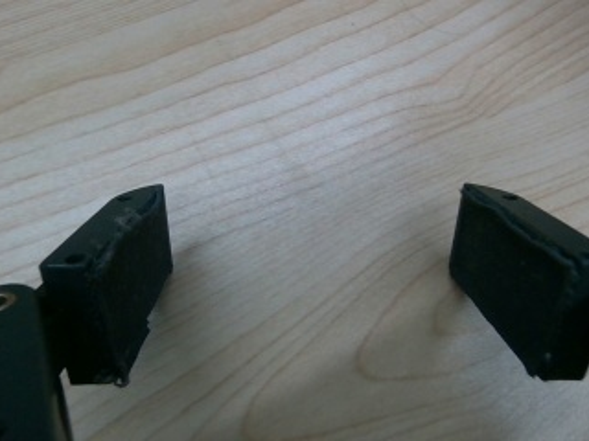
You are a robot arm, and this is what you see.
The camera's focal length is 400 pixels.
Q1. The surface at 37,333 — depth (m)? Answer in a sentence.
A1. From the lens, the surface at 37,333 is about 0.052 metres away.

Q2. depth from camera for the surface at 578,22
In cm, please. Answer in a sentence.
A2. The camera is separated from the surface at 578,22 by 13.9 centimetres.

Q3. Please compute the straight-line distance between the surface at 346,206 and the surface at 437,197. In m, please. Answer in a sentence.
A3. From the surface at 346,206 to the surface at 437,197 it is 0.026 metres.

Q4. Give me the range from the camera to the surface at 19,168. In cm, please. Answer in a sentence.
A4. From the viewpoint of this photo, the surface at 19,168 is 11.3 centimetres away.

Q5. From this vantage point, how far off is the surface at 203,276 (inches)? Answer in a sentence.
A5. From the lens, the surface at 203,276 is about 4.1 inches away.

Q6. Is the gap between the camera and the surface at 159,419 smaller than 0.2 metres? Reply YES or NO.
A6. YES

